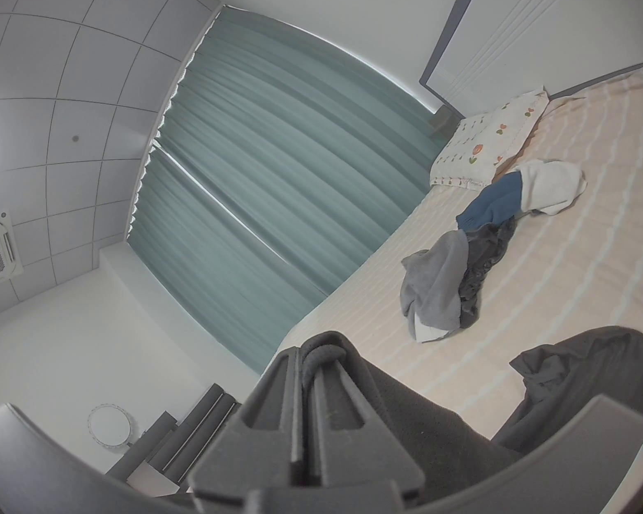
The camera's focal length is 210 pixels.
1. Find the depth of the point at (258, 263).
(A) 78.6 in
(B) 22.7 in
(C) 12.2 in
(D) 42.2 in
(A)
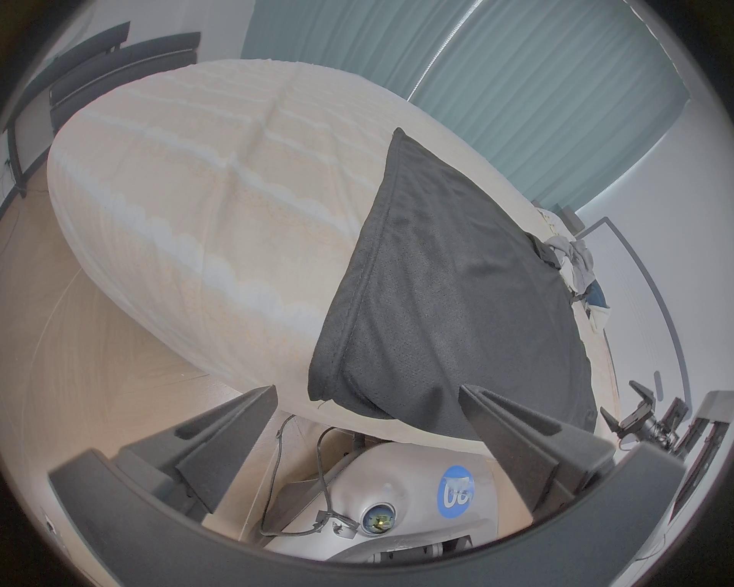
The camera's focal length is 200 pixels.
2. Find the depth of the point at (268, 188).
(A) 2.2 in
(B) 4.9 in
(B)
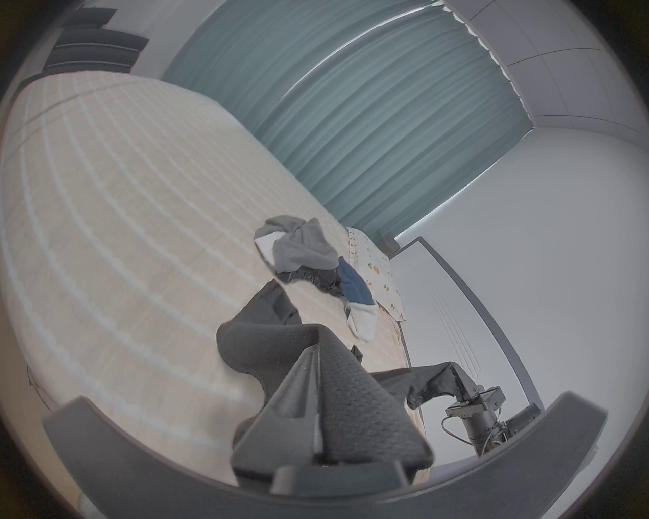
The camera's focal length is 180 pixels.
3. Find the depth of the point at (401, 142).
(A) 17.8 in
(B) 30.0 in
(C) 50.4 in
(C)
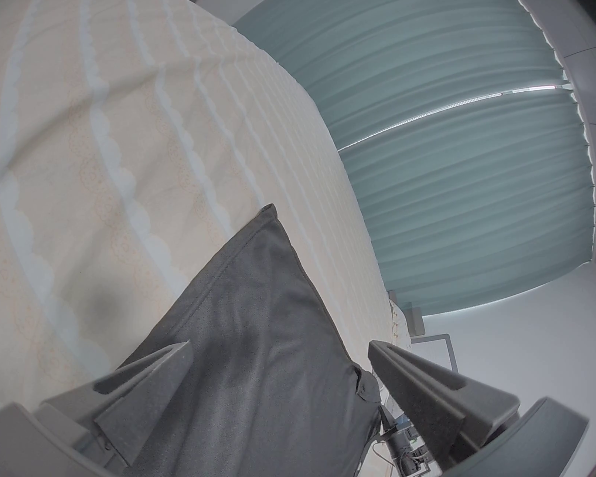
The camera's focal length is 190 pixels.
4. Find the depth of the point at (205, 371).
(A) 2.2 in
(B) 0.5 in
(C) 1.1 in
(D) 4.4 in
(D)
